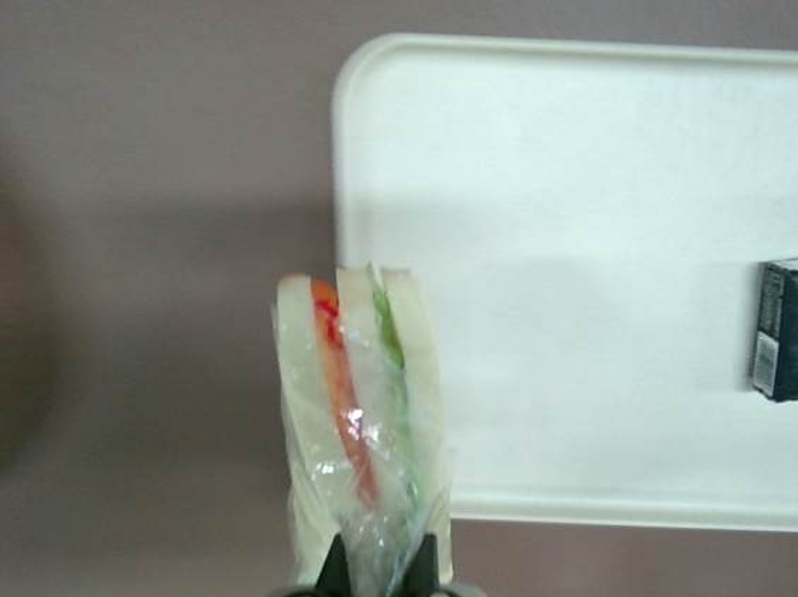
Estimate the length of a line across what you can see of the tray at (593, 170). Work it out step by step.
Real span: about 27.8 cm
Edges: (610, 523), (629, 45)
Span in pixels = sqrt((629 - 610)^2 + (523 - 45)^2) = 478 px
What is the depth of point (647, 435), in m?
0.337
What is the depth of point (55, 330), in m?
0.320
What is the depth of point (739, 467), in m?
0.344
